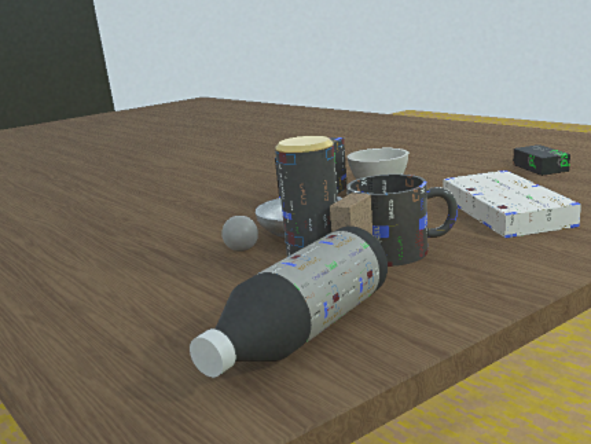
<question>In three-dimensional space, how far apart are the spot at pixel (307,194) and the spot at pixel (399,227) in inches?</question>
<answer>4.2 inches</answer>
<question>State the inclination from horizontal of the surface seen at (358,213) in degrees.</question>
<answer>90°</answer>
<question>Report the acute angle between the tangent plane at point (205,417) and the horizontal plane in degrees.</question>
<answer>0°</answer>
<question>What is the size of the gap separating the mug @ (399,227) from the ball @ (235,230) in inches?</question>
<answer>4.2 inches</answer>
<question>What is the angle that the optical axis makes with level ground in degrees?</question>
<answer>17°</answer>
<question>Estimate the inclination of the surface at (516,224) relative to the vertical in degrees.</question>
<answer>0°</answer>
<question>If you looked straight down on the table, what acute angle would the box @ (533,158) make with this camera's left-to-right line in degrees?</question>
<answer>77°</answer>
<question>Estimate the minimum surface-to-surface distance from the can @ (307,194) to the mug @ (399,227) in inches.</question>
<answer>1.1 inches</answer>
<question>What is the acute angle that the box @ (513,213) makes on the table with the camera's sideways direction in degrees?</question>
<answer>80°</answer>
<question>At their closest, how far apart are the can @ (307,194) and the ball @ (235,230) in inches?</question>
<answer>3.3 inches</answer>
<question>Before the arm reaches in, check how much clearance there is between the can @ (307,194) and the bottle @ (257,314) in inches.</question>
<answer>0.2 inches</answer>
